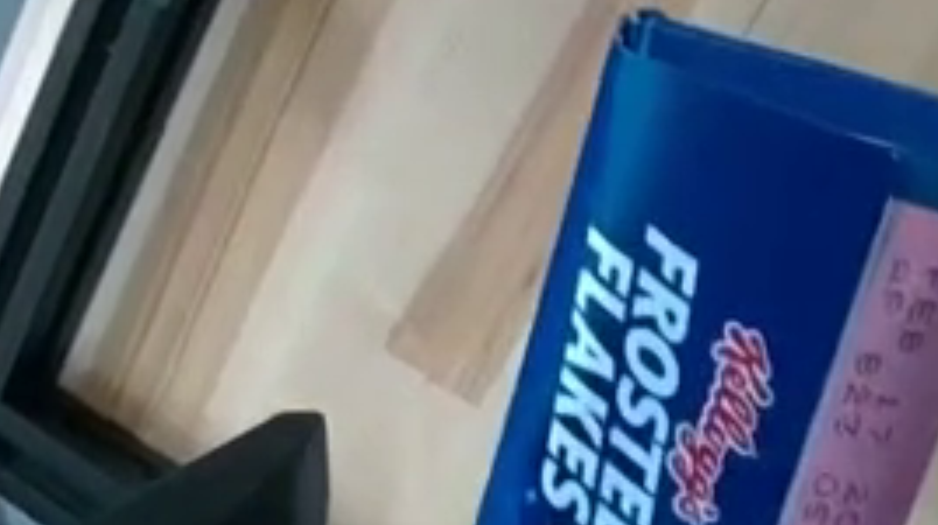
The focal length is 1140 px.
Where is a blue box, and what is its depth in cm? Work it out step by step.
Location: (750, 456)
Edges: (522, 352), (921, 484)
Span in pixels = sqrt((921 - 522)**2 + (484 - 352)**2) = 420 px
Physical span ~ 3.8 cm
Distance = focal length * physical span / span in pixels = 1140 * 3.8 / 420 = 10.3 cm
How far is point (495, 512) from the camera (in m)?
0.11
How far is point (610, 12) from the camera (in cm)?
22.8
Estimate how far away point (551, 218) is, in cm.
23.6
